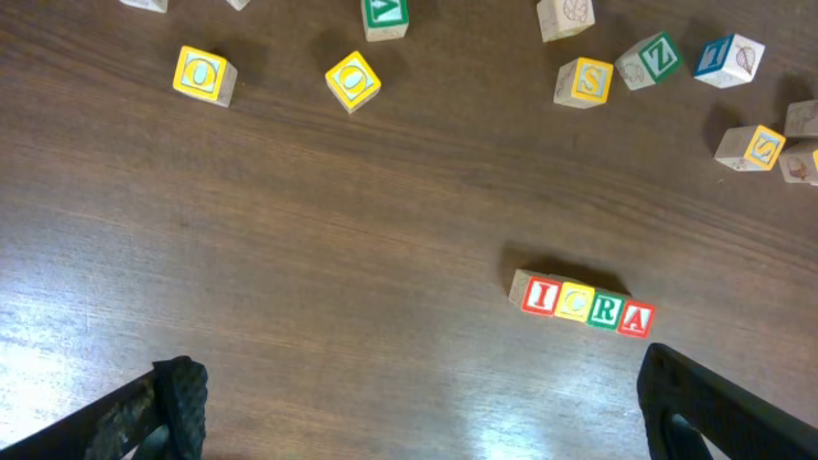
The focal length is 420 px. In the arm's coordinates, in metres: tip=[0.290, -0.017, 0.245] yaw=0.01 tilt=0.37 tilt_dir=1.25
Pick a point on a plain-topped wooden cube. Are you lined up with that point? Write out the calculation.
Plain-topped wooden cube: pixel (575, 19)
Going straight down, the gripper lands at: (369, 238)
Error right in the picture ≈ 0.157 m
Error up in the picture ≈ 0.174 m
Picture right, in the arm's axes = (cos(yaw), sin(yaw)) = (cos(0.01), sin(0.01)) = (1.000, 0.010)
Picture up, in the arm's axes = (-sin(yaw), cos(yaw)) = (-0.010, 1.000)
Move = error right · picture right + error up · picture up = 0.157 · (1.000, 0.010) + 0.174 · (-0.010, 1.000) = (0.155, 0.176) m
New position = tip + move = (0.290, -0.017) + (0.155, 0.176) = (0.445, 0.159) m
Distance to move = √(0.155² + 0.176²) = 0.235 m
Lined up (within 0.02 m)? 0.235 ≥ 0.02, so no
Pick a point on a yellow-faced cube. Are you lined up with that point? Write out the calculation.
Yellow-faced cube: pixel (353, 82)
Going straight down, the gripper lands at: (369, 238)
Error right in the picture ≈ -0.014 m
Error up in the picture ≈ 0.119 m
Picture right, in the arm's axes = (cos(yaw), sin(yaw)) = (cos(0.01), sin(0.01)) = (1.000, 0.010)
Picture up, in the arm's axes = (-sin(yaw), cos(yaw)) = (-0.010, 1.000)
Move = error right · picture right + error up · picture up = -0.014 · (1.000, 0.010) + 0.119 · (-0.010, 1.000) = (-0.015, 0.119) m
New position = tip + move = (0.290, -0.017) + (-0.015, 0.119) = (0.275, 0.102) m
Distance to move = √((-0.015)² + 0.119²) = 0.120 m
Lined up (within 0.02 m)? 0.120 ≥ 0.02, so no
